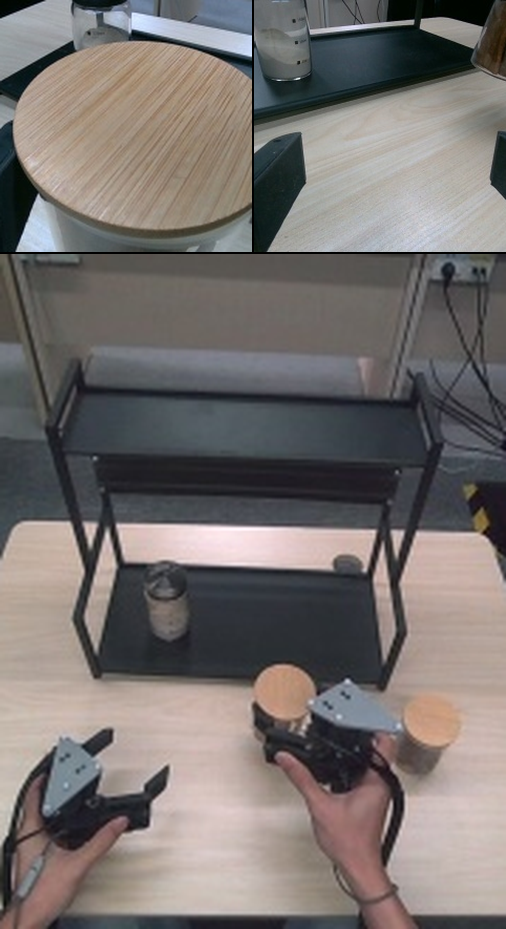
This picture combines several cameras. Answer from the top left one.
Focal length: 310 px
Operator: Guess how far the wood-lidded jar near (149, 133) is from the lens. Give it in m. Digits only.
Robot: 0.064
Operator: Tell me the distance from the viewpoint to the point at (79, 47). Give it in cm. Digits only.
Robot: 30.1
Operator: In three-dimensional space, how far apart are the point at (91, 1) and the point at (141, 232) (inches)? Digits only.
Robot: 9.9
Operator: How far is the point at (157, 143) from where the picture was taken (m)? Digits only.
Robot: 0.062
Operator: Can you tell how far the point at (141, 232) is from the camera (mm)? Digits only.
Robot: 51
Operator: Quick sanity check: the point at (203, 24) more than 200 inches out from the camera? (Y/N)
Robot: N.
